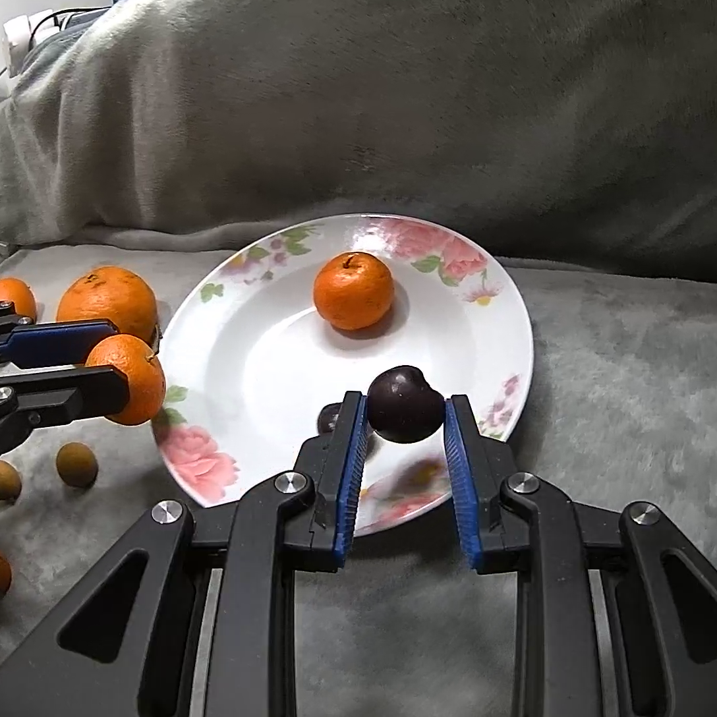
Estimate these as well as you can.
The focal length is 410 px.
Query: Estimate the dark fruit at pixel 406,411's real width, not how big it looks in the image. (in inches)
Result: 0.8
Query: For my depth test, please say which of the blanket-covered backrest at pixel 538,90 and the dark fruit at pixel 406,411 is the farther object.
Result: blanket-covered backrest
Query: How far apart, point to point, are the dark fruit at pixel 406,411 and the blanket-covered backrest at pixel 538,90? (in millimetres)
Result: 157
